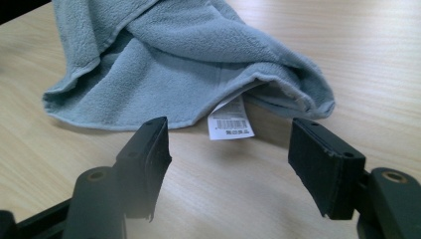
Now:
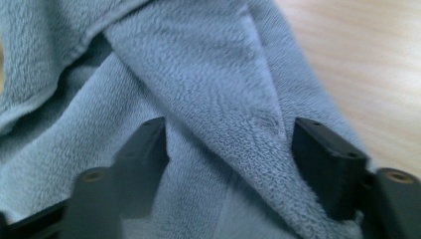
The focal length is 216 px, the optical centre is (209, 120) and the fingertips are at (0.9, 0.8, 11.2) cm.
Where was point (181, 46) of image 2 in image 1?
[176, 23]
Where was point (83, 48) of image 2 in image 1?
[112, 39]
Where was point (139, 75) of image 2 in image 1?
[153, 44]
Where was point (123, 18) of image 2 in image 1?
[139, 16]
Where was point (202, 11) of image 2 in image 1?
[185, 6]
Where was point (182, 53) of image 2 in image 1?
[177, 26]
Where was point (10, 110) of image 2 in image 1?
[77, 71]
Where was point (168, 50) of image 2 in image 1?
[169, 26]
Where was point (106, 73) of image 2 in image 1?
[132, 47]
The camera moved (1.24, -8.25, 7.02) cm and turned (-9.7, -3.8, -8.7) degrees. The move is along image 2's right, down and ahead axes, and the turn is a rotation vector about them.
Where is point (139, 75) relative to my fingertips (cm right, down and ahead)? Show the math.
In image 1: (153, 44)
Lens distortion: small
With the camera's turn undone = (153, 44) rotated by (9.7, 3.8, 8.7) degrees = (180, -6)
Disparity in y = -6 - 75 = -81 px
Pixels from centre = -6 - 120 = -126 px
Depth = (focal length * move down - pixels from centre * move ahead) / disparity = (216 * (-8.25) - (-126) * 7.02) / (-81) = (-1782 - (-884.52)) / (-81) = -897.48 / (-81) = 11.1 cm
Right of the camera = (x - centre x) * depth / focal length = (139 - 209) * 11.1 / 216 = -3.6 cm
Down from the camera = (y - centre y) * depth / focal length = (75 - 120) * 11.1 / 216 = -2.3 cm
From the fingertips = (right, down, depth) - fingertips = (-3.6, -2.3, 11.1) - (0.9, 0.8, 11.2) = (-4.5, -3.1, -0.1) cm
Would closing now pinch that exact spot? no
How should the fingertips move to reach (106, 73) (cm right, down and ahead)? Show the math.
In image 1: (132, 47)
Lens distortion: small
With the camera's turn undone = (132, 47) rotated by (9.7, 3.8, 8.7) degrees = (158, -5)
Disparity in y = -5 - 73 = -78 px
Pixels from centre = -5 - 120 = -125 px
Depth = (focal length * move down - pixels from centre * move ahead) / disparity = (216 * (-8.25) - (-125) * 7.02) / (-78) = (-1782 - (-877.5)) / (-78) = -904.5 / (-78) = 11.6 cm
Right of the camera = (x - centre x) * depth / focal length = (106 - 209) * 11.6 / 216 = -5.5 cm
Down from the camera = (y - centre y) * depth / focal length = (73 - 120) * 11.6 / 216 = -2.5 cm
From the fingertips = (right, down, depth) - fingertips = (-5.5, -2.5, 11.6) - (0.9, 0.8, 11.2) = (-6.4, -3.3, 0.4) cm
Would closing now pinch that exact spot? no
